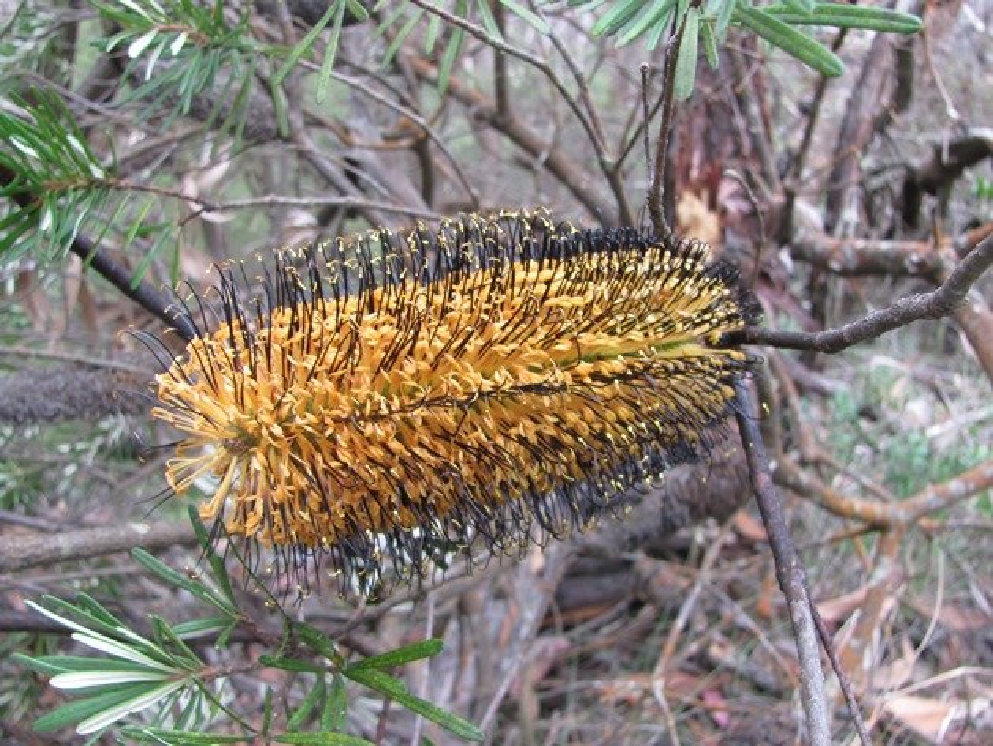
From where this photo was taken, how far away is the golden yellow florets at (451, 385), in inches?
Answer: Estimated at 15.4 in.
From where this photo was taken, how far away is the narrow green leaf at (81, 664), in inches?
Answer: Estimated at 14.7 in.
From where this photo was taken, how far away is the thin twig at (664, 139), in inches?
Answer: Estimated at 15.4 in.
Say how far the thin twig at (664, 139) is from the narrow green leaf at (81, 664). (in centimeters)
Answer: About 20.7 cm, straight-line.
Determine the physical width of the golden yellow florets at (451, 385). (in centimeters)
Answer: Something like 9.0 cm.
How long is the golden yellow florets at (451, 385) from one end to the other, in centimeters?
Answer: Roughly 15.9 cm.
